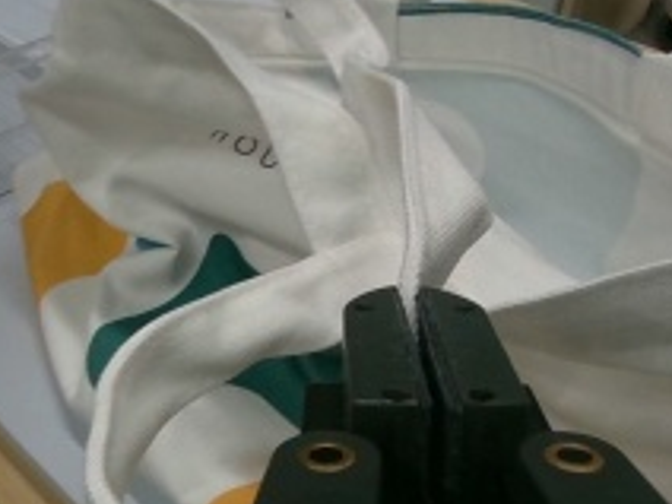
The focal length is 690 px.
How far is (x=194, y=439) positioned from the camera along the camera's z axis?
24.2cm

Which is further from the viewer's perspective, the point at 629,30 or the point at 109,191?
the point at 629,30

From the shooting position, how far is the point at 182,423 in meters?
0.246

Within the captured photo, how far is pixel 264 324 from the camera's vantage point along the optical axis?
150 mm

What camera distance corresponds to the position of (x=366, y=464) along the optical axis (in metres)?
0.069

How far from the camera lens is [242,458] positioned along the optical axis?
0.782 ft

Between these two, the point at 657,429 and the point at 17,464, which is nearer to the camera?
the point at 657,429

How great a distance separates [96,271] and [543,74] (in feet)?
0.702

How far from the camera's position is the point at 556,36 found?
28.1 centimetres

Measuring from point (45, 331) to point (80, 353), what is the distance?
26mm

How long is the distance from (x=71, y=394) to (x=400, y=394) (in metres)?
0.225

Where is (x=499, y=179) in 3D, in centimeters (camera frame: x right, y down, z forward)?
(7.5, -3.3, 31.9)

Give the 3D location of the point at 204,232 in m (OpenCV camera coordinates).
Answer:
(-0.048, -0.007, 0.252)

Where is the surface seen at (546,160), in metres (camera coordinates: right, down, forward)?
(0.091, -0.039, 0.299)

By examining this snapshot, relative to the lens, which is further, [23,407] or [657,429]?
[23,407]

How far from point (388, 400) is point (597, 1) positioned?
1828 mm

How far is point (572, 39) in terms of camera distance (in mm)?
276

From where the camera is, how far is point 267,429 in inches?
9.60

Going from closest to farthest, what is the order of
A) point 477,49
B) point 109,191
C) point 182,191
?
point 182,191 < point 109,191 < point 477,49

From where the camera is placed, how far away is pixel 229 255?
0.248 metres

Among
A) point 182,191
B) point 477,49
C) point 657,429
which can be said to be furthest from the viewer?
point 477,49

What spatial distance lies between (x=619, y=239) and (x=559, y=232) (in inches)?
1.12

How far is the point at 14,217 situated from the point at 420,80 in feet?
0.734
